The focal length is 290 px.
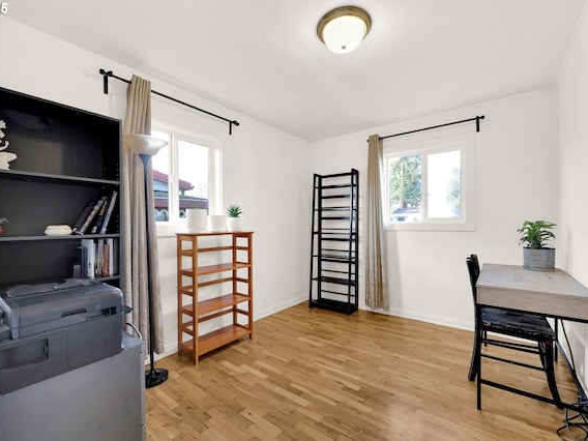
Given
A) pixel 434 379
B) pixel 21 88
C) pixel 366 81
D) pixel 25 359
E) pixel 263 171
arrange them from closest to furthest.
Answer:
pixel 25 359 → pixel 21 88 → pixel 434 379 → pixel 366 81 → pixel 263 171

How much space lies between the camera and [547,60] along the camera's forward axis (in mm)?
2340

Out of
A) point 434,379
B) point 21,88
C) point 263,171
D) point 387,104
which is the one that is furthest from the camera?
point 263,171

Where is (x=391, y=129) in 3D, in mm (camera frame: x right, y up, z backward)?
(1243, 1153, -3707)

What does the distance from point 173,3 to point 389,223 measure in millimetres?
3093

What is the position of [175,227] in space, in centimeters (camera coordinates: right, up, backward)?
(-112, -6, -275)

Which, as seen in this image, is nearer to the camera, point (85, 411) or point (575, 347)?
point (85, 411)

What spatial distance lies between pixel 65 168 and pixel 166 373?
1.71 metres

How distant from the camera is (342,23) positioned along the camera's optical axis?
5.85 feet

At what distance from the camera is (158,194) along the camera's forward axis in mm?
2734

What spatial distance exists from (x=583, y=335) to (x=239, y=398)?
233cm

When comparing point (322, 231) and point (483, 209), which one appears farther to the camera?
point (322, 231)

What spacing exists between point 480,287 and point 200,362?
2.24 m

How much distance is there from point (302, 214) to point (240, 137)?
1.55 metres

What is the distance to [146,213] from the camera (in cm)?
231

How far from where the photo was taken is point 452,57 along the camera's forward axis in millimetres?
2273

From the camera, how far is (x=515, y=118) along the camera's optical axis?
2.94 m

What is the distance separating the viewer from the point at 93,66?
86.5 inches

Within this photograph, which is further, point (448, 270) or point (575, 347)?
point (448, 270)

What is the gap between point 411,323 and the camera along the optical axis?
3.39m

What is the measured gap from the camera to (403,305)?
143 inches

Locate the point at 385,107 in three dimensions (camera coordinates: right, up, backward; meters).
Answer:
(1.01, 1.26, -3.23)

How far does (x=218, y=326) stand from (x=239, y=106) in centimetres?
241
